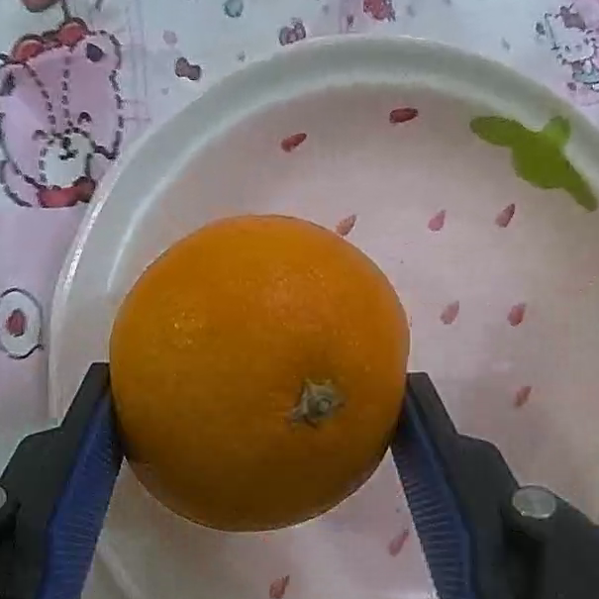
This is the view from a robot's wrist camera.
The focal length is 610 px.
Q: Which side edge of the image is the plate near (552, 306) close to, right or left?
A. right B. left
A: A.
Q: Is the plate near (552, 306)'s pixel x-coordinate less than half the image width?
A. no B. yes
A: A.
